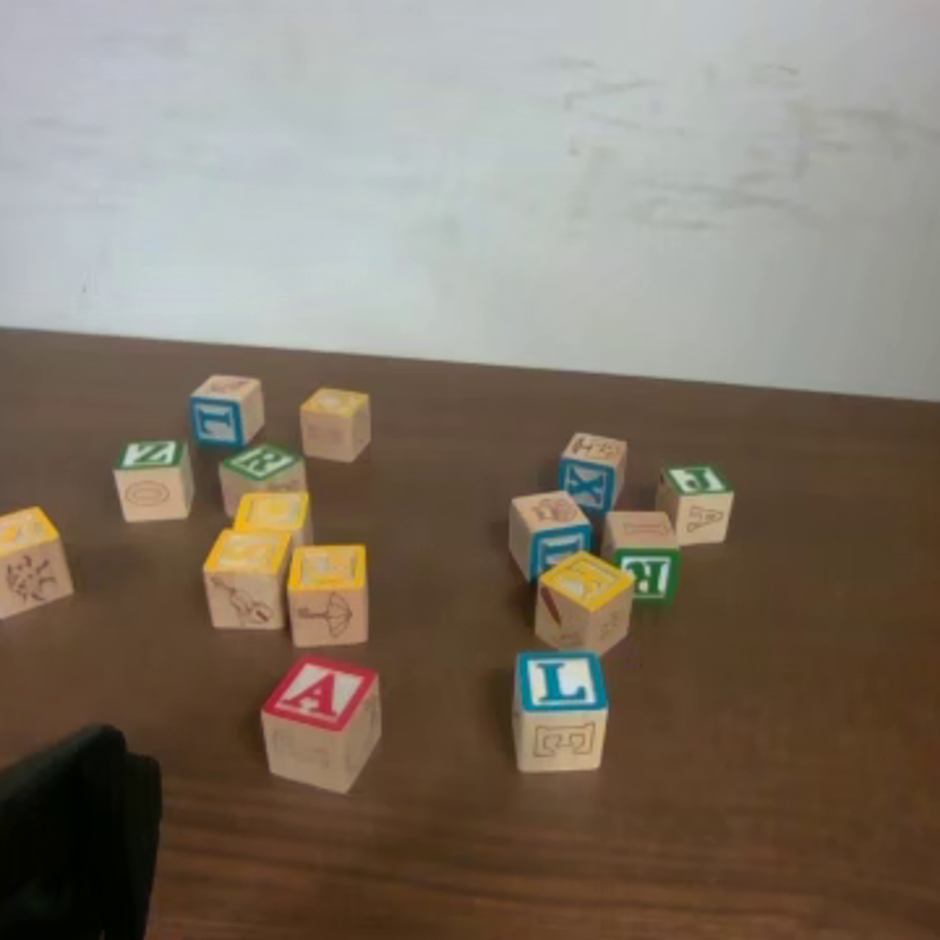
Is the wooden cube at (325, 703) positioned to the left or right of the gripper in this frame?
Left.
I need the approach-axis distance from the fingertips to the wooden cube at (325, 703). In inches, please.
6.1in.
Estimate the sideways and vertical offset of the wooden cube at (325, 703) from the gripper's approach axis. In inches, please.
3.0in left, 4.7in down.
